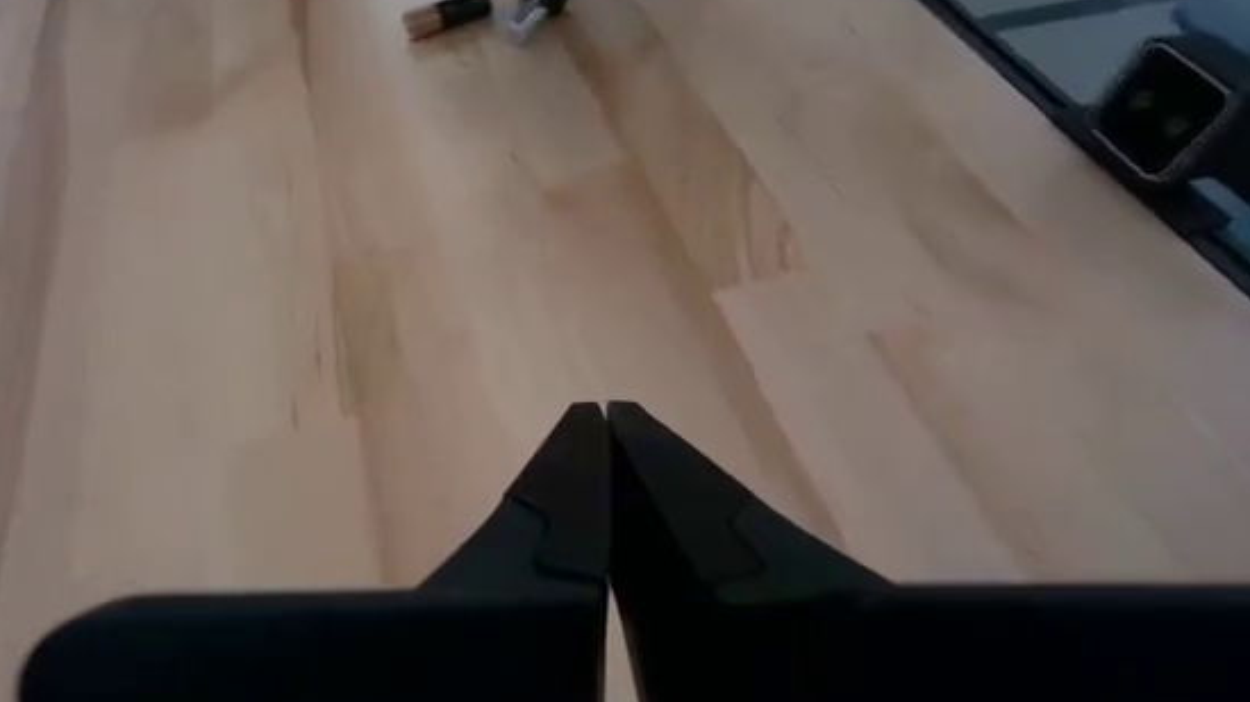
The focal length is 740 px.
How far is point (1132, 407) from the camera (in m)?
0.252
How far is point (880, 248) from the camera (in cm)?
29.7
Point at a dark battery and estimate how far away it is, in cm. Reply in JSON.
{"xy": [451, 12], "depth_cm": 38.9}
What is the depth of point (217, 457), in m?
0.247
